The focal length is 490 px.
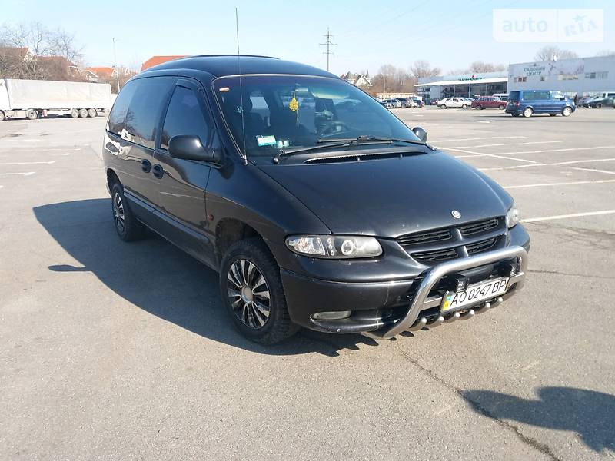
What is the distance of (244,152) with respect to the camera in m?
3.53

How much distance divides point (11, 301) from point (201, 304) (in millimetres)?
1696

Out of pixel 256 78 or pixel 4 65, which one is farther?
pixel 4 65

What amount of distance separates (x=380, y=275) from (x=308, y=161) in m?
1.06

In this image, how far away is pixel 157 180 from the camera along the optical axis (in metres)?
4.56

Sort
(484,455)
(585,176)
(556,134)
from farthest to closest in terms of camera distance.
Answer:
(556,134) > (585,176) > (484,455)

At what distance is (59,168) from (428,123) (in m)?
23.4

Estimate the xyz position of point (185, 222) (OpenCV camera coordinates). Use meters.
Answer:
(-1.03, -0.07, 4.16)

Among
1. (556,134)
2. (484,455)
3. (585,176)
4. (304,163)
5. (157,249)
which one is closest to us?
(484,455)

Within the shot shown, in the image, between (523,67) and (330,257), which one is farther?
(523,67)

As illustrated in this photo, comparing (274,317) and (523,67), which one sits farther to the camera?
(523,67)

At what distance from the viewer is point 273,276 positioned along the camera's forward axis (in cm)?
312

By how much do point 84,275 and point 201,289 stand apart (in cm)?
133

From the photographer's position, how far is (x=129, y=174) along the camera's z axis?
211 inches

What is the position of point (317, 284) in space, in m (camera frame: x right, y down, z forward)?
(0.06, 0.32, 2.87)

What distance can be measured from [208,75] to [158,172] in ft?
3.29

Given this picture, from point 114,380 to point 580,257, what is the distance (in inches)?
187

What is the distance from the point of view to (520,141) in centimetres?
1778

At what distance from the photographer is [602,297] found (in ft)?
14.0

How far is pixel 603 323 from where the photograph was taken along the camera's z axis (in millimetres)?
3787

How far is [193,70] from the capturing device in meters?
4.32

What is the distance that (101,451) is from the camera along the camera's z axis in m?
2.47

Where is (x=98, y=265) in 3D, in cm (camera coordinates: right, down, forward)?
(-222, 37, 523)
